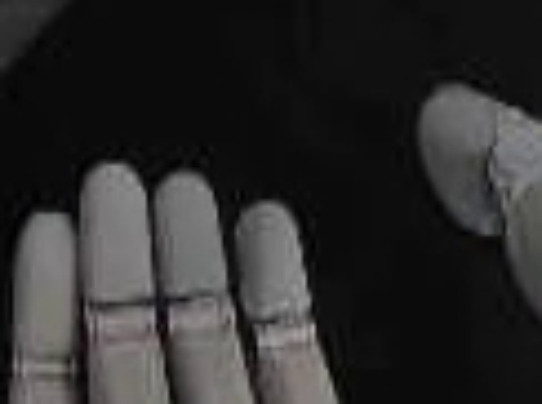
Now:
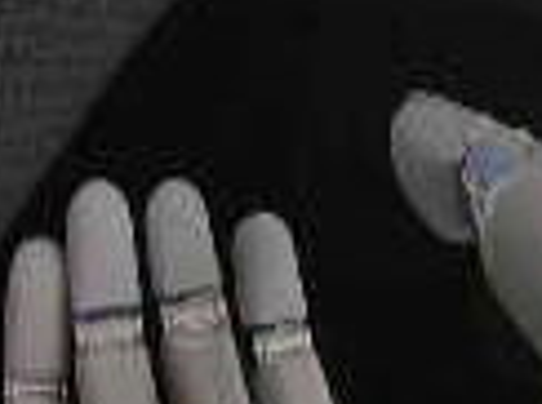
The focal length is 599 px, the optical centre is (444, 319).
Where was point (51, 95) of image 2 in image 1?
out of view
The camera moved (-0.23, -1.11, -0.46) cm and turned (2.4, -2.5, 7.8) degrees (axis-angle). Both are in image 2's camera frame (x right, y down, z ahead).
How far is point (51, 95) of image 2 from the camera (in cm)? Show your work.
Match in image 1: out of view, so can't triangulate
Estimated depth ≈ 20.4 cm
